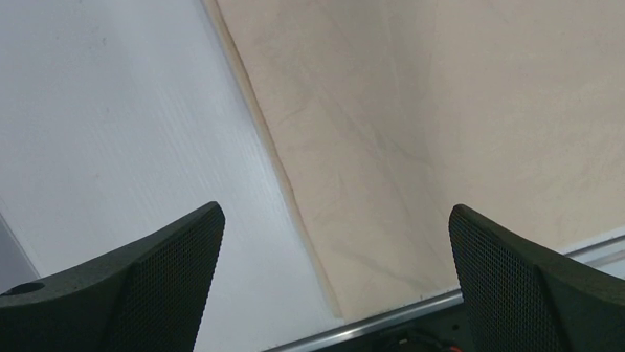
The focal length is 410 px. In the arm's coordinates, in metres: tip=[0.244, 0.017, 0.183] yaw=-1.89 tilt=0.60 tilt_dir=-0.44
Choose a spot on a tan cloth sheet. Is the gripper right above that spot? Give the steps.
Tan cloth sheet: pixel (442, 57)
Where the gripper would land: (319, 127)
Gap right in the image ≈ 0.092 m
Gap up in the image ≈ 0.053 m
Image right, in the arm's axes = (cos(yaw), sin(yaw)) = (cos(-1.89), sin(-1.89)) = (-0.314, -0.949)
Image up, in the arm's axes = (-sin(yaw), cos(yaw)) = (0.949, -0.314)
Move = gap right * image right + gap up * image up = 0.092 * (-0.314, -0.949) + 0.053 * (0.949, -0.314) = (0.021, -0.104) m
Goal = tip + move = (0.244, 0.017) + (0.021, -0.104) = (0.265, -0.087) m
Length of the move = sqrt(0.021^2 + (-0.104)^2) = 0.106 m
Lined up (within 0.02 m)? 0.106 >= 0.02, so no
